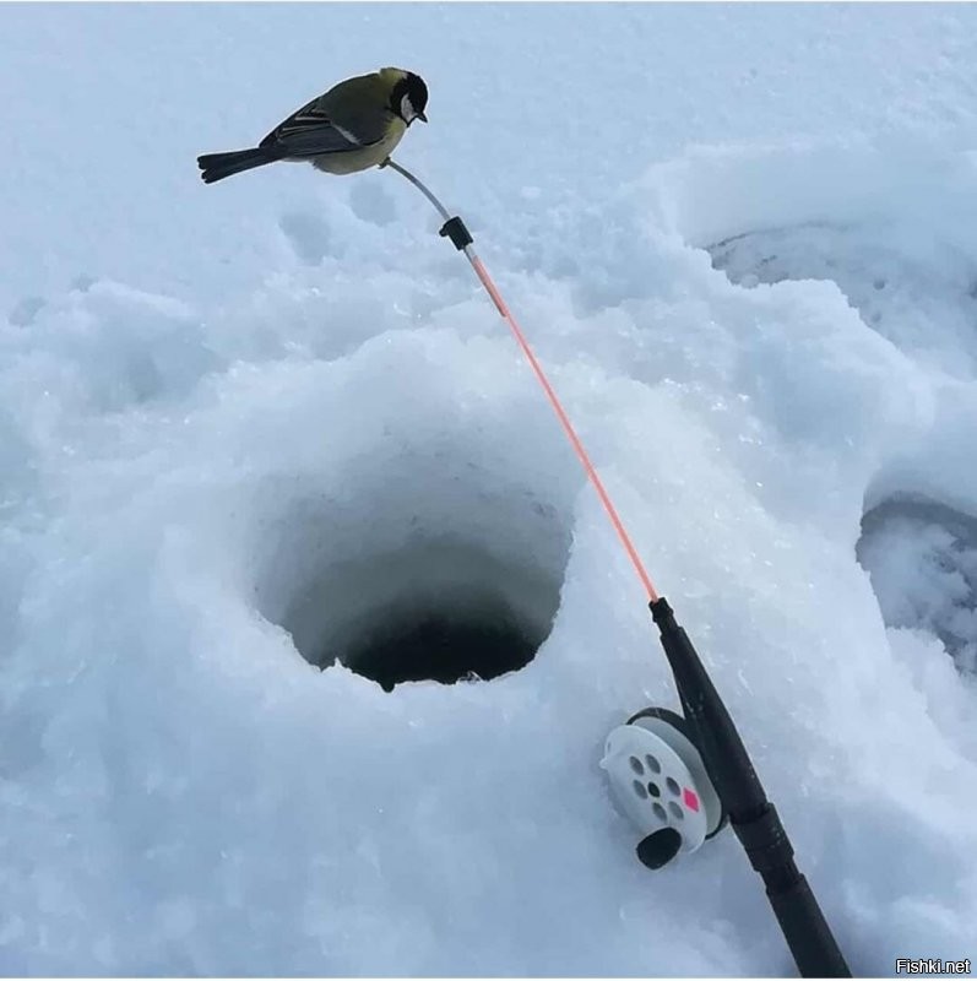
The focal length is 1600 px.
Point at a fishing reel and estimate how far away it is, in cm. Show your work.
Pixel: (662, 785)
Endpoints: (638, 713), (688, 852)
Span in pixels = √((688 - 638)² + (852 - 713)²) = 148 px
True span ≈ 6.1 cm
Distance = focal length × true span / span in pixels = 1600 × 6.1 / 148 = 65.9 cm
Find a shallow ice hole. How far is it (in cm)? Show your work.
Pixel: (418, 576)
Endpoints: (259, 586), (565, 564)
Span in pixels = √((565 - 259)² + (586 - 564)²) = 307 px
True span ≈ 16.9 cm
Distance = focal length × true span / span in pixels = 1600 × 16.9 / 307 = 88.1 cm
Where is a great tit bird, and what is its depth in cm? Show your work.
Pixel: (337, 128)
Endpoints: (202, 177), (425, 93)
Span in pixels = √((425 - 202)² + (177 - 93)²) = 238 px
True span ≈ 12.2 cm
Distance = focal length × true span / span in pixels = 1600 × 12.2 / 238 = 82.0 cm
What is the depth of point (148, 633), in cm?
72.7
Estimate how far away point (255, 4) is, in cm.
115.3
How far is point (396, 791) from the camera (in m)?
0.688
